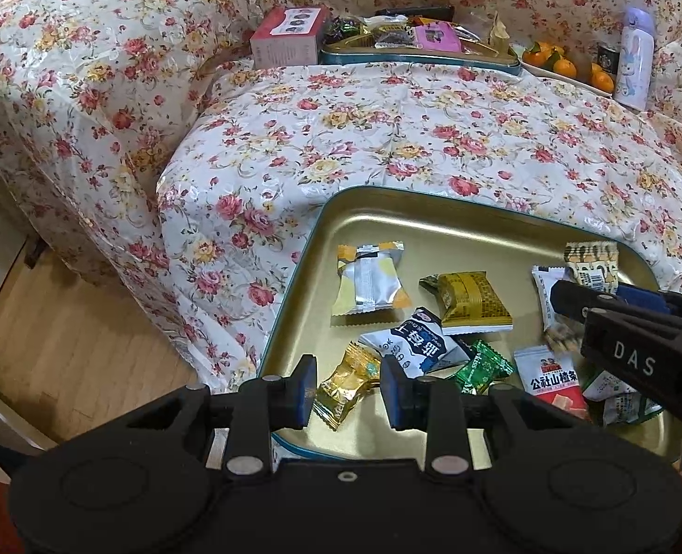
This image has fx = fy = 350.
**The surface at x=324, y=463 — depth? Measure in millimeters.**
62

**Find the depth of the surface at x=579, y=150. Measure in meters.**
0.318

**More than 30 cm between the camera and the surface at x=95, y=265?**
Yes.

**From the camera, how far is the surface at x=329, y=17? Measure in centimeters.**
46.1

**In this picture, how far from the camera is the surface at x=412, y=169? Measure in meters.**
0.307

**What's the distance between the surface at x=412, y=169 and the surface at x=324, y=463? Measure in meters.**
0.289

